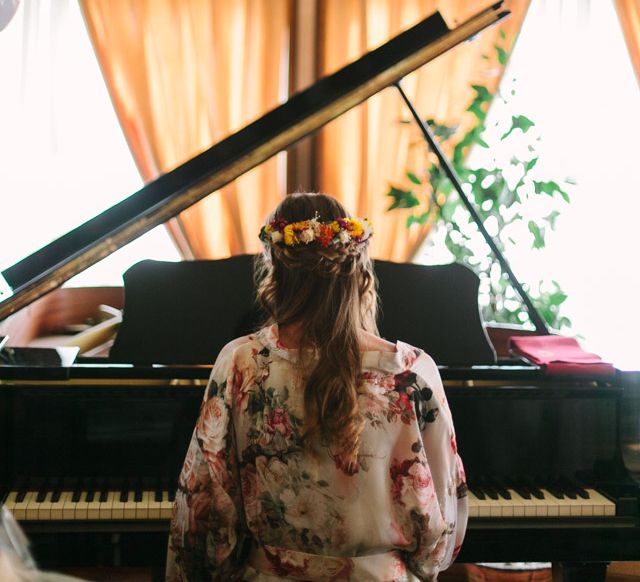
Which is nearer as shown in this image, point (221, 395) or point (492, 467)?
point (221, 395)

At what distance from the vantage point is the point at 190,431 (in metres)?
2.20

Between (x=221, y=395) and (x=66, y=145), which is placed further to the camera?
(x=66, y=145)

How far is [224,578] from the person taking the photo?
1769 mm

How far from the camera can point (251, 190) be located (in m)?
4.38

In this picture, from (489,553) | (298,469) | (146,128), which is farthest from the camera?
(146,128)

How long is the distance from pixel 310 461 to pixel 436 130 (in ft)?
9.05

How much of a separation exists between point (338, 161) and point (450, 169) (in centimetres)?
187

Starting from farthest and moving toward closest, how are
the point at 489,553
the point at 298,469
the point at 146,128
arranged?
1. the point at 146,128
2. the point at 489,553
3. the point at 298,469

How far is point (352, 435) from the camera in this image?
1582 mm

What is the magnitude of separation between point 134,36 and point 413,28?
7.87 ft

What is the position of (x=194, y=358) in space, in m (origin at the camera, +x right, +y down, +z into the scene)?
(-0.36, 0.19, 2.38)

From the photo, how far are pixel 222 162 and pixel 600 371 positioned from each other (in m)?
1.18

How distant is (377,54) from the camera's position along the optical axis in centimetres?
223

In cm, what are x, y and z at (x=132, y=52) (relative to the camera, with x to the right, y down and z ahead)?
(-96, -121, 422)

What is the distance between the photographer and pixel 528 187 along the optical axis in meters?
4.45

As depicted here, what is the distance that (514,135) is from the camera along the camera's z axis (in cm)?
441

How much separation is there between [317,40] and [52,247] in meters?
2.84

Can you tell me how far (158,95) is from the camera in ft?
13.9

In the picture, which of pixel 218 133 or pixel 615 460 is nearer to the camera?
pixel 615 460

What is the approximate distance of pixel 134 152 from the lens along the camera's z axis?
13.9 feet

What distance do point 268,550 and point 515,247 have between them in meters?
3.13

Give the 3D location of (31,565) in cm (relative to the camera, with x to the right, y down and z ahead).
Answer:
(-35, 33, 100)
